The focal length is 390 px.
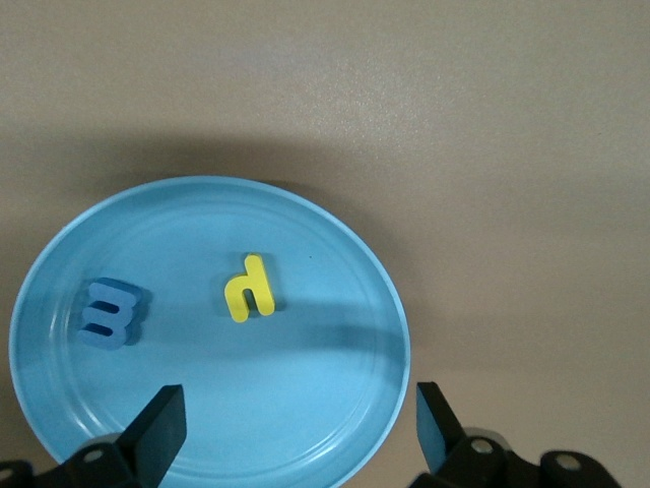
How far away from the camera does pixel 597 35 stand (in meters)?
0.19

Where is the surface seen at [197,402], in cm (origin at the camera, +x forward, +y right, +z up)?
(22.6, -7.5, -9.0)

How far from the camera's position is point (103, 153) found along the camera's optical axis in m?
0.19

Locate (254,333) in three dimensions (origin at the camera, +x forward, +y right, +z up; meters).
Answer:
(0.218, -0.040, -0.049)

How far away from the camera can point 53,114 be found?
0.18m

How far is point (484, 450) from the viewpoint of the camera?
101 millimetres

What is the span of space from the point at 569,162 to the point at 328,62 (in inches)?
5.44

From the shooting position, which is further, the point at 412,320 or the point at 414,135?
the point at 412,320

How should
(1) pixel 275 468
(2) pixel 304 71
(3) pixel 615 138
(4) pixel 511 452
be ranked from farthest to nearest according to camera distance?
(1) pixel 275 468 > (3) pixel 615 138 > (2) pixel 304 71 > (4) pixel 511 452

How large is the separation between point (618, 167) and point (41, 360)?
32.0 centimetres

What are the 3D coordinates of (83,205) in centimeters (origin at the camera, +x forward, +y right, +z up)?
(19.5, -12.2, 2.0)

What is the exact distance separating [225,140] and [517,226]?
16.2cm

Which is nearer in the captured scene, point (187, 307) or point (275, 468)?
point (187, 307)

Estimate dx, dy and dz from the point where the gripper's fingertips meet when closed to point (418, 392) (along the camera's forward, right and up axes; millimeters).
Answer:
(-23, 44, 7)

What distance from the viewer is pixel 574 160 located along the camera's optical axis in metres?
0.21

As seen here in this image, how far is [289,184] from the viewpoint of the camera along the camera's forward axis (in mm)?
201

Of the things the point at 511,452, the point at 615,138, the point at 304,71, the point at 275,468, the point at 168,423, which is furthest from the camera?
the point at 275,468

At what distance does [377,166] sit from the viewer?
0.664ft

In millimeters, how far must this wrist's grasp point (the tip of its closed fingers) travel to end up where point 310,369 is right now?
62

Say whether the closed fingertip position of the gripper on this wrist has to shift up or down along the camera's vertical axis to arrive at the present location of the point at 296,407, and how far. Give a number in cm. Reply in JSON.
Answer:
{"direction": "down", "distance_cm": 3.5}

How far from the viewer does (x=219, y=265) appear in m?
0.21

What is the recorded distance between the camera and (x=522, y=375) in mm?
243

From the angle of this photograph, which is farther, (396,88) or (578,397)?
(578,397)

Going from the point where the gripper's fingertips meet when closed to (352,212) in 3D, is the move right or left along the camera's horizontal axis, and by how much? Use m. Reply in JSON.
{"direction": "right", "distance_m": 0.024}

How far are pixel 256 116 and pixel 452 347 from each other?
17.0 centimetres

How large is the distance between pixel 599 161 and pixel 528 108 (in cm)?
5.2

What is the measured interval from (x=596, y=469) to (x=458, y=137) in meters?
0.15
